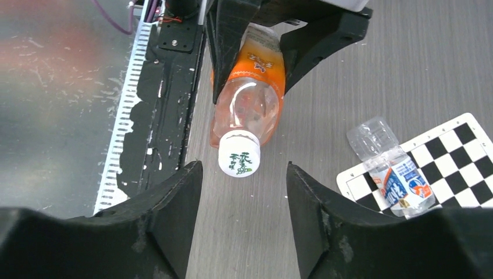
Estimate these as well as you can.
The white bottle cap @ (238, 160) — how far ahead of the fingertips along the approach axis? 0.019 metres
